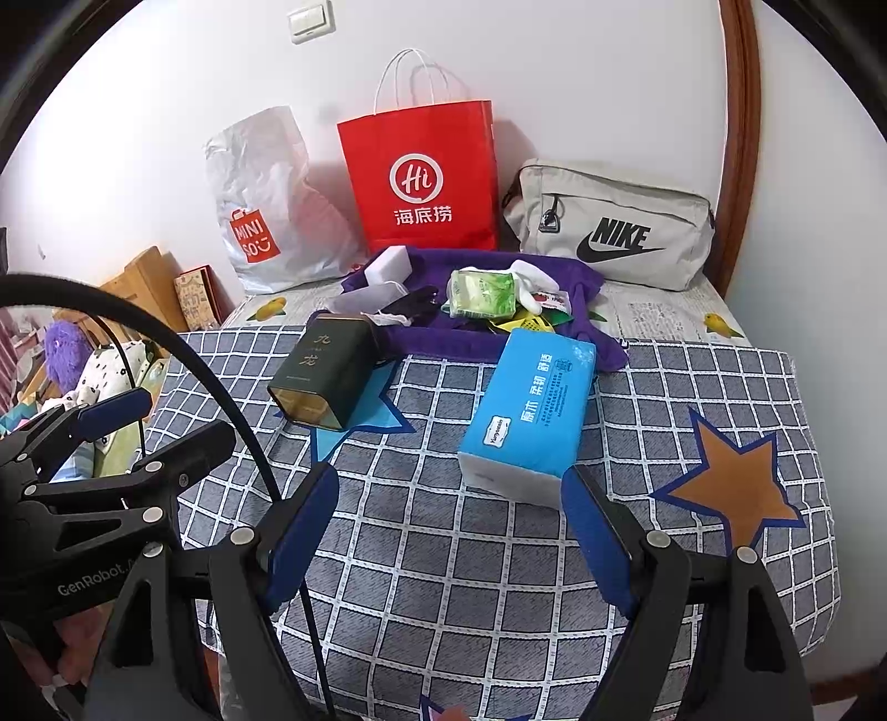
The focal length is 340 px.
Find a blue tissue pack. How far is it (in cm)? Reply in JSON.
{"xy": [530, 408], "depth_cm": 26.6}
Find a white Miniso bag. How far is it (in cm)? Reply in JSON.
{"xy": [266, 206], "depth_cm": 42.9}
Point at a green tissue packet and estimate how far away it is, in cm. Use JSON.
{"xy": [481, 293], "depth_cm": 38.5}
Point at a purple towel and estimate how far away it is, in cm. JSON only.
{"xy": [444, 339], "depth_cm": 38.2}
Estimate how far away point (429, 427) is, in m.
0.337
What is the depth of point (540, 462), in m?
0.235
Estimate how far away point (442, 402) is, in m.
0.358
